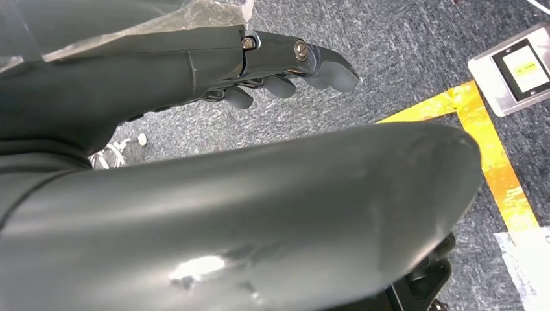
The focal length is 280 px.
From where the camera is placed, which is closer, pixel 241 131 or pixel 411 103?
pixel 411 103

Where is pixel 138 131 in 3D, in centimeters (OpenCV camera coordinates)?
(-51.2, -8.3, 104.0)

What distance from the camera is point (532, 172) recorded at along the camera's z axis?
0.46 metres

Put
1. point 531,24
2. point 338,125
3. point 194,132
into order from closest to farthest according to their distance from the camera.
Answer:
point 531,24 → point 338,125 → point 194,132

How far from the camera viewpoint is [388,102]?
56.5 cm

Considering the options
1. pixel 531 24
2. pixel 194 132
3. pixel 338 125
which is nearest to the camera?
pixel 531 24

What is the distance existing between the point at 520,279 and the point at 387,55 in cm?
46.4

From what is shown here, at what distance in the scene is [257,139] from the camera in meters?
0.76

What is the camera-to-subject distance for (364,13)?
0.57m

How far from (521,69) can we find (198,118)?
30.35 inches

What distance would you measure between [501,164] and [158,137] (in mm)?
952

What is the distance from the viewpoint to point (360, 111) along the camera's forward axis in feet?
1.96

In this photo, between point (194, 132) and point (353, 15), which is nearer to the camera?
point (353, 15)

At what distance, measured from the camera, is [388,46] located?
0.56 metres

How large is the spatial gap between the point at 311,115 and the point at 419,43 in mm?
262

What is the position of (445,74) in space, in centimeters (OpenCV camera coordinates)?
(31.2, -14.6, 51.0)

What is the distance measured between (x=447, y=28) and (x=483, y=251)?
407 millimetres

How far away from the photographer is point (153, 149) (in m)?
1.00

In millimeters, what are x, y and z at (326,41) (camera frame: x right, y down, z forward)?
(114, -251, 624)

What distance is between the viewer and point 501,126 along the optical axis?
473mm

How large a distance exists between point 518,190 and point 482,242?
110 millimetres

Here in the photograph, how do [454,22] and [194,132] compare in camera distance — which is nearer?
[454,22]

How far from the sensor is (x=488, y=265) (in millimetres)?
496
